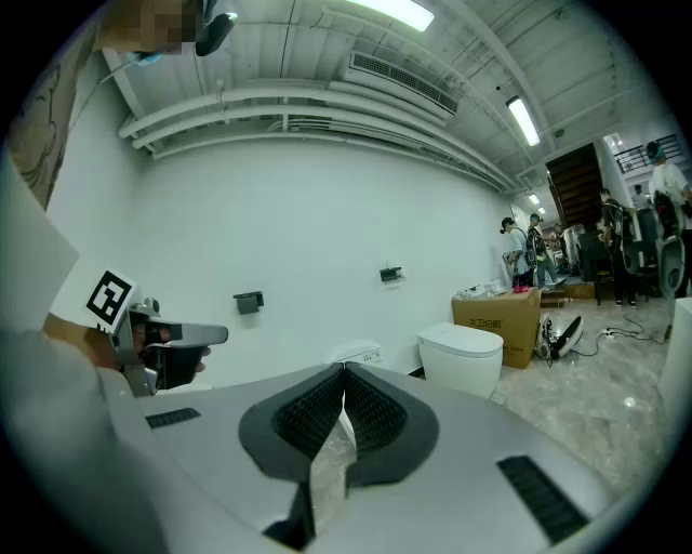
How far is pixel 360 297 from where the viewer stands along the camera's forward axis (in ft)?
4.333

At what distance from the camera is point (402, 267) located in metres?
1.499

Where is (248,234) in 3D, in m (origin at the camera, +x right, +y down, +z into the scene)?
(-0.737, -0.330, 1.085)

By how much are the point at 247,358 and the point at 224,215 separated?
107.5cm

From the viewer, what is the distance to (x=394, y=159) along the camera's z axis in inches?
67.01

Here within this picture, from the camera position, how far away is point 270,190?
117.6 centimetres

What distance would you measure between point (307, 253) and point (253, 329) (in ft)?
2.227

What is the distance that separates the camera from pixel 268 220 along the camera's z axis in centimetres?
114.8

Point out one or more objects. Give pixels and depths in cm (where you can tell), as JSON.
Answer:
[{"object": "toilet", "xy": [466, 358], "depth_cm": 86.2}, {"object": "cardboard box", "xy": [498, 314]}]

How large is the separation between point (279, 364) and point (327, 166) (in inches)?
69.01

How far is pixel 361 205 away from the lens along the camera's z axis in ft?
4.735

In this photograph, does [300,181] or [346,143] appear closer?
[300,181]

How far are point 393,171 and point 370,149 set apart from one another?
1.216 feet

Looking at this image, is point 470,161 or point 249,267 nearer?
point 249,267

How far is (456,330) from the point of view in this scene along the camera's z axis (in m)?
1.210

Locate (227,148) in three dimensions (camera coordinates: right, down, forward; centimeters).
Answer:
(-111.3, -120.9, 107.2)

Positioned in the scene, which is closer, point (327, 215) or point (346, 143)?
point (327, 215)

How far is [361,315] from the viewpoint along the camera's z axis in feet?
4.274
